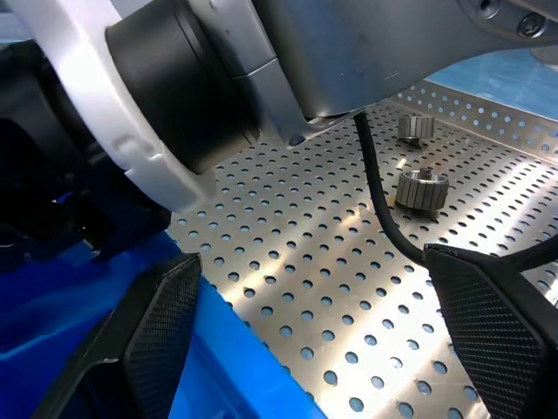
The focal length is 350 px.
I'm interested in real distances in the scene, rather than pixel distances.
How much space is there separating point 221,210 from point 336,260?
101 millimetres

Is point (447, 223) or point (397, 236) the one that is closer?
point (397, 236)

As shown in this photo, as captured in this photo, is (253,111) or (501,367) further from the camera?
(253,111)

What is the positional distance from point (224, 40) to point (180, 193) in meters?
0.038

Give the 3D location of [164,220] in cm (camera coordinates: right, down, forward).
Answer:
(-3.4, 0.3, 10.3)

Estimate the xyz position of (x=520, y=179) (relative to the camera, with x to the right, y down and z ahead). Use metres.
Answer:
(0.261, -0.034, 0.367)

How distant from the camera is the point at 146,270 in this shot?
83 millimetres

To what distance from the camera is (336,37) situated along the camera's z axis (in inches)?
2.96

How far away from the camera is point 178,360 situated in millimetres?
83

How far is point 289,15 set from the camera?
7.4cm

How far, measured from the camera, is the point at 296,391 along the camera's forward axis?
0.091m

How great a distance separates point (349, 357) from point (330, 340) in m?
0.013

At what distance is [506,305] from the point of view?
0.067m

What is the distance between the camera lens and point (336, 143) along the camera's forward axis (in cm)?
39.6

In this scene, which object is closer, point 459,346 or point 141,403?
point 141,403

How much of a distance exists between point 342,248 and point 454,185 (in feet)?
0.545

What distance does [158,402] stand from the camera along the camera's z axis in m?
0.071

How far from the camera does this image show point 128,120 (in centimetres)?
7.4

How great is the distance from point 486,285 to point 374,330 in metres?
0.144

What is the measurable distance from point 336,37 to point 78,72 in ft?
0.180

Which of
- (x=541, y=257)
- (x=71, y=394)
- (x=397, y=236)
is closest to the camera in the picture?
(x=71, y=394)

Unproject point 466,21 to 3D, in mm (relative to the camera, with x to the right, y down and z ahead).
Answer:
(41, -42, 74)

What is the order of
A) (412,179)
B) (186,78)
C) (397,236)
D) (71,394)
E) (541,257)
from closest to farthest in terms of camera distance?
(71,394)
(186,78)
(541,257)
(397,236)
(412,179)
